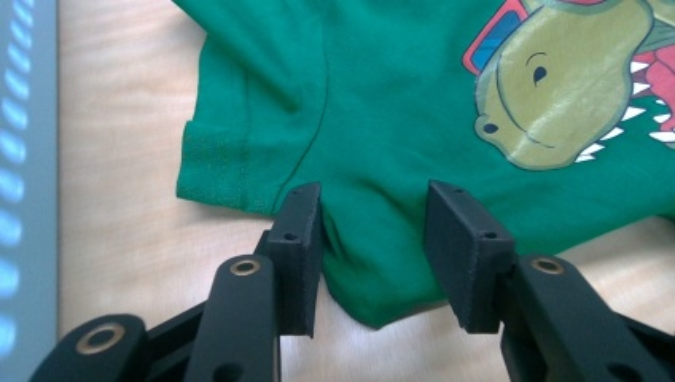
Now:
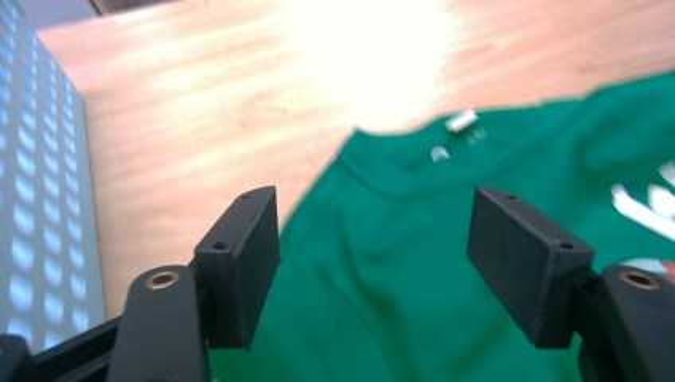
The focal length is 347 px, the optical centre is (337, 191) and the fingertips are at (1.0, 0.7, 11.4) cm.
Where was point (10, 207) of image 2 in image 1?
out of view
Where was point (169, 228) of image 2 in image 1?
[145, 104]
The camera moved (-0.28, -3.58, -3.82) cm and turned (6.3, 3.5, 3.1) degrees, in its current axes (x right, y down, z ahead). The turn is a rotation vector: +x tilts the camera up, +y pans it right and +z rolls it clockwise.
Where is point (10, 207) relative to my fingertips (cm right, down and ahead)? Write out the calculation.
In image 1: out of view, so can't triangulate
Depth ≈ 12.2 cm
Right of the camera = (x − centre x) × depth ÷ focal length = (10 − 337) × 12.2 ÷ 347 = -11.5 cm
Down from the camera = (y − centre y) × depth ÷ focal length = (207 − 191) × 12.2 ÷ 347 = 0.6 cm
Offset = (right, down, depth) − fingertips = (-11.5, 0.6, 12.2) − (1.0, 0.7, 11.4) = (-12.5, -0.1, 0.8) cm
Between the fingers? no
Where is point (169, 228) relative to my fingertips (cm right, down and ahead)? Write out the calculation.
In image 1: (145, 104)
Lens distortion: small
Without the rotation = (145, 104) rotated by (-6.3, -3.5, -3.1) degrees = (117, 152)
Shift in y = 152 − 228 = -76 px
Pixels from centre = 152 − 191 = -39 px
Depth = (focal length × move down − pixels from centre × move ahead) ÷ shift = (347 × (-3.58) − (-39) × (-3.82)) ÷ (-76) = (-1242.26 − 148.98) ÷ (-76) = -1391.24 ÷ (-76) = 18.3 cm
Right of the camera = (x − centre x) × depth ÷ focal length = (169 − 337) × 18.3 ÷ 347 = -8.9 cm
Down from the camera = (y − centre y) × depth ÷ focal length = (228 − 191) × 18.3 ÷ 347 = 2.0 cm
Offset = (right, down, depth) − fingertips = (-8.9, 2.0, 18.3) − (1.0, 0.7, 11.4) = (-9.9, 1.3, 6.9) cm
Between the fingers? no
